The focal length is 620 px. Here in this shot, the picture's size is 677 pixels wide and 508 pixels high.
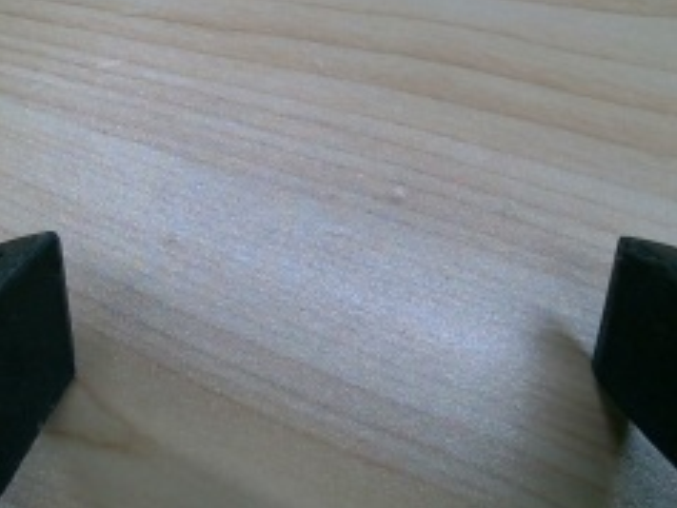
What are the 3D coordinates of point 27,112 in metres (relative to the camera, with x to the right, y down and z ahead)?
(-0.065, -0.030, 0.123)

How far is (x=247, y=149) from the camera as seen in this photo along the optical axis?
12.2cm

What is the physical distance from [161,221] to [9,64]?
5.4 centimetres

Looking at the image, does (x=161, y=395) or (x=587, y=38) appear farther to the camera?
(x=587, y=38)

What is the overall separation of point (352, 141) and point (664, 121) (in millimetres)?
63

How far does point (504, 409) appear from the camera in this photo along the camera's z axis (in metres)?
0.105

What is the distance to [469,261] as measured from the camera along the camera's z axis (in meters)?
0.115

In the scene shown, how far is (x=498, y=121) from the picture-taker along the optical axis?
128mm

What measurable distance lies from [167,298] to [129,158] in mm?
31

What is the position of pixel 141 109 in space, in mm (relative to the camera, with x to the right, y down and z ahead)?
(-41, -30, 125)

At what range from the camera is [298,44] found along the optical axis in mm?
134

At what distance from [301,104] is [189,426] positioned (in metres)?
0.067

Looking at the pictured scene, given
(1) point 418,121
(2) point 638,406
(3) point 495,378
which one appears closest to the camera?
(2) point 638,406

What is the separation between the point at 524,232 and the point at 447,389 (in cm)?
3.3

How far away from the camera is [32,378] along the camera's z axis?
0.079 metres

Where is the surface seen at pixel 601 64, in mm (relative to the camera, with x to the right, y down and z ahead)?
(55, -40, 135)

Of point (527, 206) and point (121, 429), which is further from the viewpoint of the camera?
point (527, 206)

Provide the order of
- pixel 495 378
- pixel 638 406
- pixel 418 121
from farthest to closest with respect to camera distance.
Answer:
pixel 418 121 → pixel 495 378 → pixel 638 406

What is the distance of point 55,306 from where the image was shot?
85 mm

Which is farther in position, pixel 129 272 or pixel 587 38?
pixel 587 38

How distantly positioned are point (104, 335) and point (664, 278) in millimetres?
85

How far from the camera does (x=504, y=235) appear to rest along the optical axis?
0.386ft

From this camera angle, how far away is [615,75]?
13.4 centimetres
